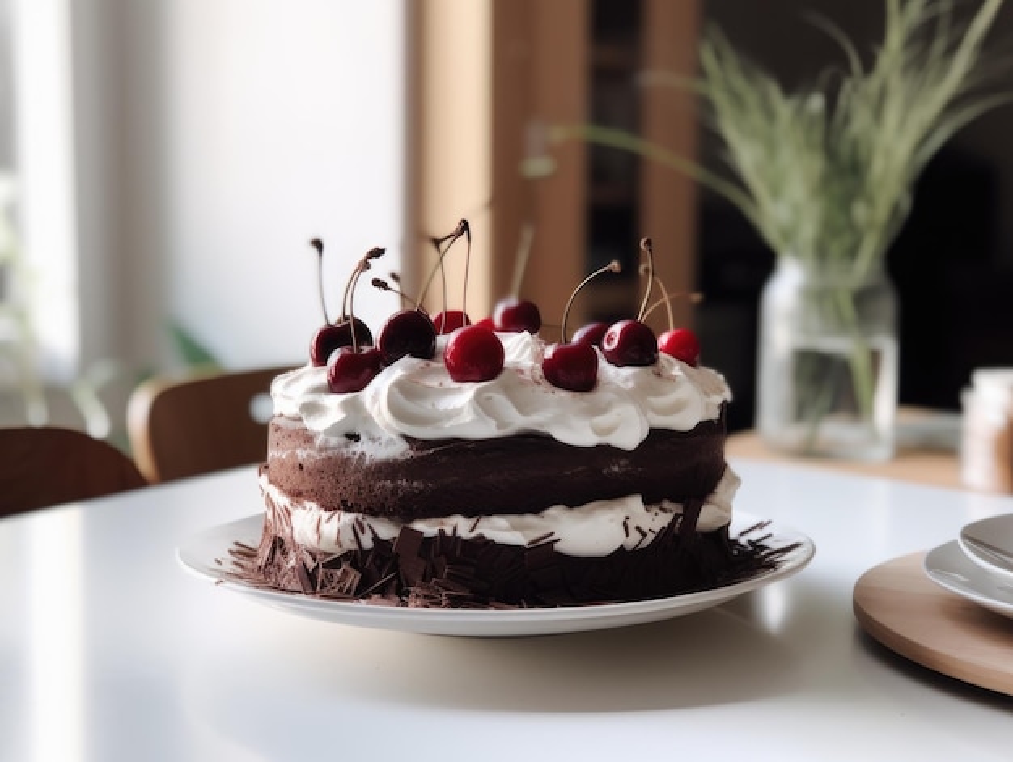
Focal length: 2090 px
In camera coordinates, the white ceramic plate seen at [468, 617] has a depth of 82 centimeters.
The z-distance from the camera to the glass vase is 168 centimeters.
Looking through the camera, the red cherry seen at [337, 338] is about 95 centimeters away.
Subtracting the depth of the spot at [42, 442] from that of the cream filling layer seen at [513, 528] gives -36 centimeters.
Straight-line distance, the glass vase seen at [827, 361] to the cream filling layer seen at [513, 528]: 86 centimeters.
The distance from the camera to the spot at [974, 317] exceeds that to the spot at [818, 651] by 139 centimeters.
